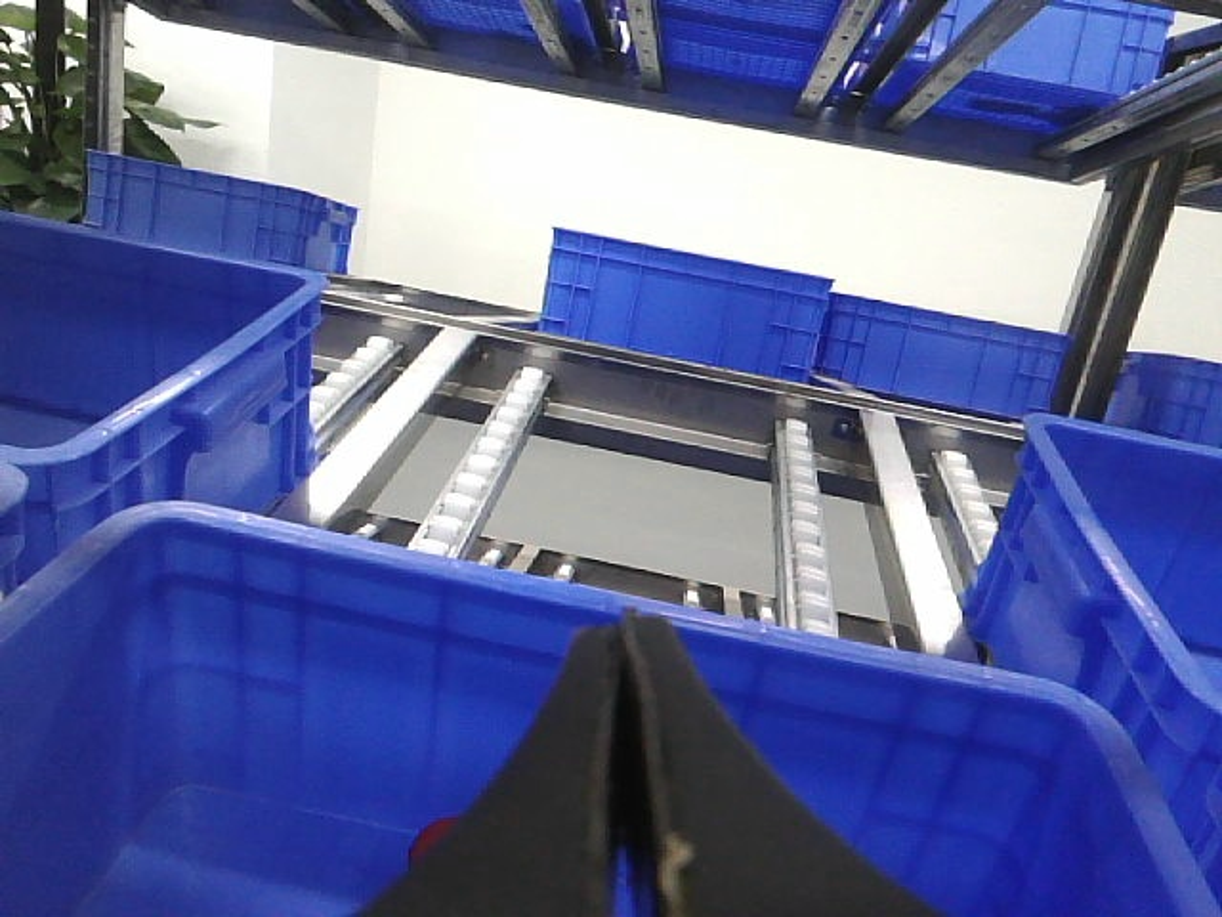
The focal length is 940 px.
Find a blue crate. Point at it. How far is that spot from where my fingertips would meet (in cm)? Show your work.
Where the fingertips would meet: pixel (629, 695), depth ≈ 11.7 cm
Blue crate: pixel (625, 295), depth ≈ 141.8 cm
Ahead = object depth − fingertip depth = 141.8 − 11.7 = 130.1 cm
Right of the fingertips ≈ 2.7 cm
Down from the fingertips ≈ -24.6 cm
Distance = √(ahead² + right² + down²) = √(130.1² + 2.7² + (-24.6)²) = 132.4 cm
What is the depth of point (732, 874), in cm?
6.5
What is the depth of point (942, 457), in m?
1.03
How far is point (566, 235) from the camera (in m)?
1.41
